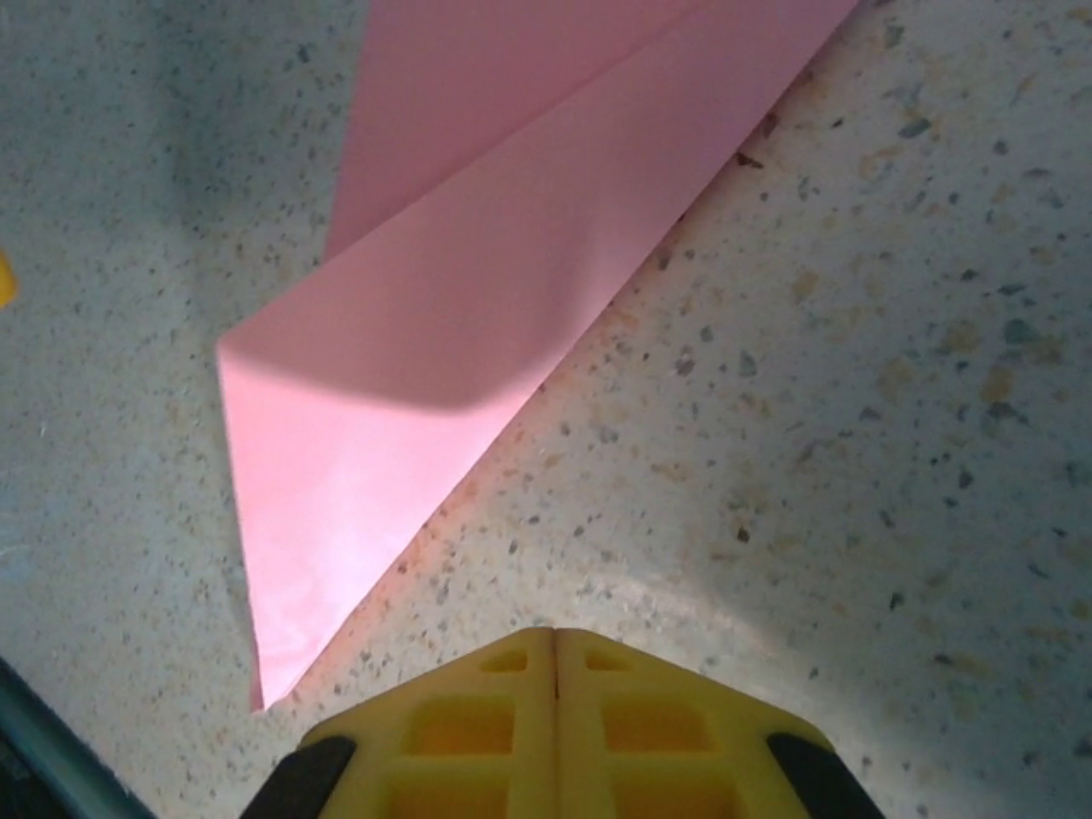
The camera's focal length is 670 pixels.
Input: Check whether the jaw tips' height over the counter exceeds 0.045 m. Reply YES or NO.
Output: NO
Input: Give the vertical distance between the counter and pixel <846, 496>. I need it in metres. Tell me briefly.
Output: It's 0.000 m up.
